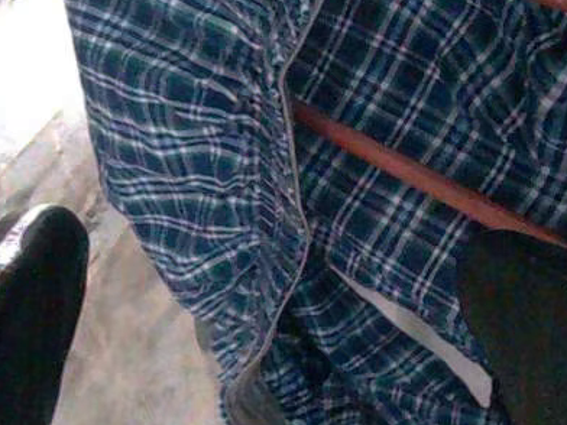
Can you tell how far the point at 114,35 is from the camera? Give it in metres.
Depth: 0.193 metres.

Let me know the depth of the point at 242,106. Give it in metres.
About 0.182 metres.

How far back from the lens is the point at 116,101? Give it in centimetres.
20.6 centimetres.

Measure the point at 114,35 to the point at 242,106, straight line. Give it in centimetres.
About 5.2 centimetres apart.

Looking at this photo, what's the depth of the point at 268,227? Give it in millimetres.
205 millimetres or so.

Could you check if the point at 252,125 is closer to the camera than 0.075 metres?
No

